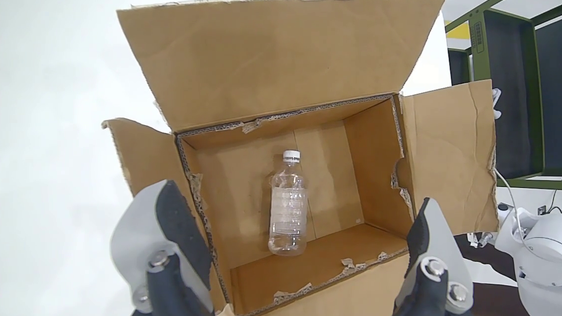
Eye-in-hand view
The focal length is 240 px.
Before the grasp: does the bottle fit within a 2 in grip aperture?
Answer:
No.
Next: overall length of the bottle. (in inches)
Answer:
7.0 in.
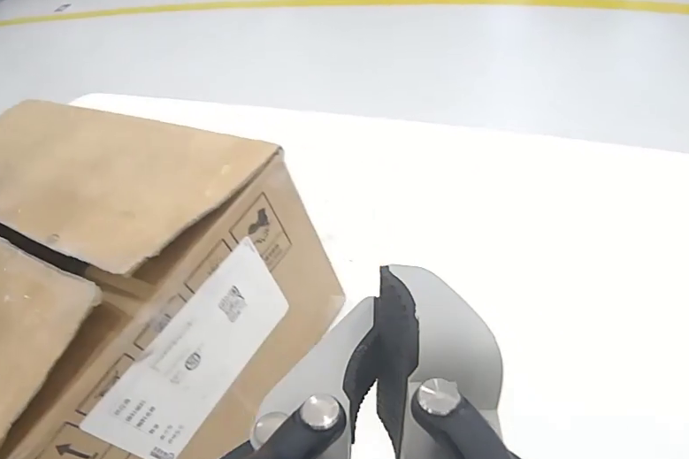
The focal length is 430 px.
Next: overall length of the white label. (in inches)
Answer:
5.1 in.
